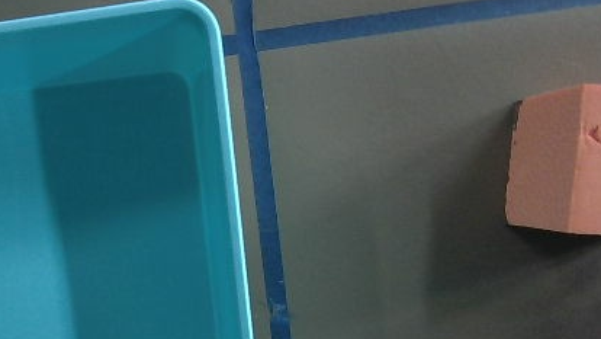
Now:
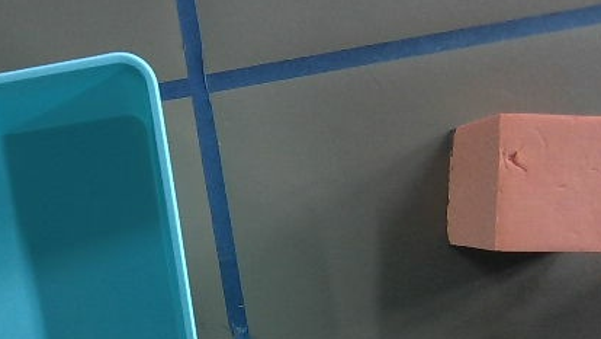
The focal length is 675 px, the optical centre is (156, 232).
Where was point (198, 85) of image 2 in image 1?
[246, 42]
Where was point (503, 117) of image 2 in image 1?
[586, 88]
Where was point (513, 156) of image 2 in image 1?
[594, 131]
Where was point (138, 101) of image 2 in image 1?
[190, 55]
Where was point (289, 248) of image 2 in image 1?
[336, 222]
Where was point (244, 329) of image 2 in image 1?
[283, 306]
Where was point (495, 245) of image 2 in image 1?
[568, 227]
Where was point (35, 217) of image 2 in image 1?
[64, 179]
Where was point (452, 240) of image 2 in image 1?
[510, 220]
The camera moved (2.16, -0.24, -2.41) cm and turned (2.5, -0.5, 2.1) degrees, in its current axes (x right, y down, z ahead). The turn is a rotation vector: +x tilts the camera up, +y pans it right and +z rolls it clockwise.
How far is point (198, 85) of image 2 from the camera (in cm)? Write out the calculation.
In image 1: (246, 42)
Lens distortion: small
Corrected for the turn = (246, 42) rotated by (-2.5, 0.5, -2.1) degrees = (245, 70)
Disparity in x = 245 - 198 = 47 px
Pixels from centre = 245 - 156 = 89 px
Depth = (focal length * move right - pixels from centre * move ahead) / disparity = (675 * 2.16 - 89 * (-2.41)) / 47 = (1458 - (-214.49)) / 47 = 1672.49 / 47 = 35.6 cm
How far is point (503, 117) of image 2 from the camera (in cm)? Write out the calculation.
In image 1: (586, 88)
Lens distortion: small
Corrected for the turn = (586, 88) rotated by (-2.5, 0.5, -2.1) degrees = (585, 102)
Disparity in x = 585 - 503 = 82 px
Pixels from centre = 585 - 156 = 429 px
Depth = (focal length * move right - pixels from centre * move ahead) / disparity = (675 * 2.16 - 429 * (-2.41)) / 82 = (1458 - (-1033.89)) / 82 = 2491.89 / 82 = 30.4 cm
